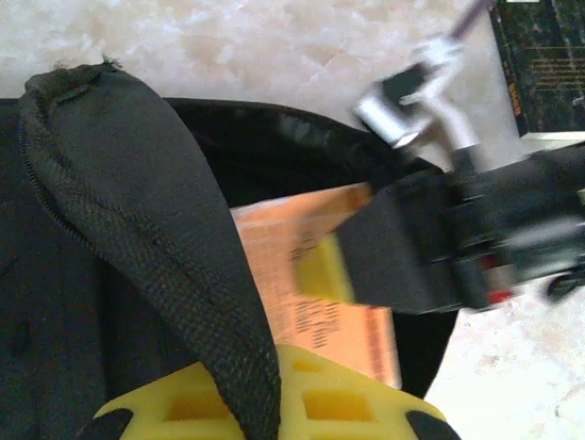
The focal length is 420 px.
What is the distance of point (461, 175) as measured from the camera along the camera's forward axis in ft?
0.582

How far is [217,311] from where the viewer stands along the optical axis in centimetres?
6.8

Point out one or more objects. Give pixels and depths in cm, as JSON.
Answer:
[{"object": "dark book", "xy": [561, 49], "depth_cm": 48.0}]

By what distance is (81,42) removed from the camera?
41.6cm

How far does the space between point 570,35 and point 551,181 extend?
412 millimetres

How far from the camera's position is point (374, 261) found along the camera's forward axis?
0.198m

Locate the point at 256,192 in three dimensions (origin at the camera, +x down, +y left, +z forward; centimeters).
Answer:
(-2.3, 2.9, 34.1)

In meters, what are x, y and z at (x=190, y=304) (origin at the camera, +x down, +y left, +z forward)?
(0.014, 0.016, 0.067)

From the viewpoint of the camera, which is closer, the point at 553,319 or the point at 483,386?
the point at 483,386

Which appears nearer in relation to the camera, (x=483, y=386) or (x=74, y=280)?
(x=74, y=280)

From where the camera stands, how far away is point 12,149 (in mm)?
283

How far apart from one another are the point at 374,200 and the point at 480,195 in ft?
0.151

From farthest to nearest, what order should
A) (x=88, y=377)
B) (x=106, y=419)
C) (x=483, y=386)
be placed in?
(x=483, y=386)
(x=88, y=377)
(x=106, y=419)

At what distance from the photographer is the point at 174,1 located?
446 mm

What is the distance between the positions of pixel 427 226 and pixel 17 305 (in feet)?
0.877

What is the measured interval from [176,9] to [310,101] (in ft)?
0.592

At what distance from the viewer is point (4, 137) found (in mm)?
283

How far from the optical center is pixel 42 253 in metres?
0.283
